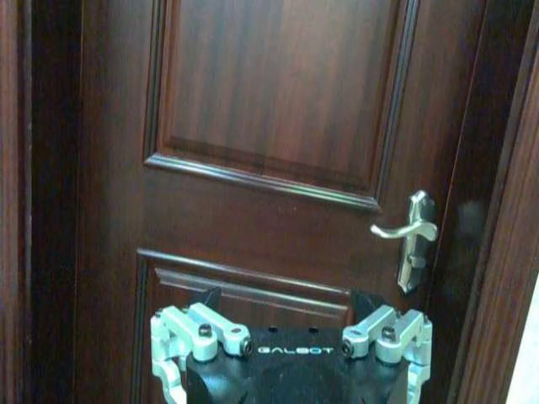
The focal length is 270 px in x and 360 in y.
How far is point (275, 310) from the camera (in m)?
0.507
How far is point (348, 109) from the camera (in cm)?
46.5
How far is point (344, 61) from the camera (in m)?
0.456
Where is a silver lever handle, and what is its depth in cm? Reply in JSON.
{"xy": [422, 227], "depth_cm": 44.1}
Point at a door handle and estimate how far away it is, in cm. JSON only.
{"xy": [422, 210], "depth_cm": 47.3}
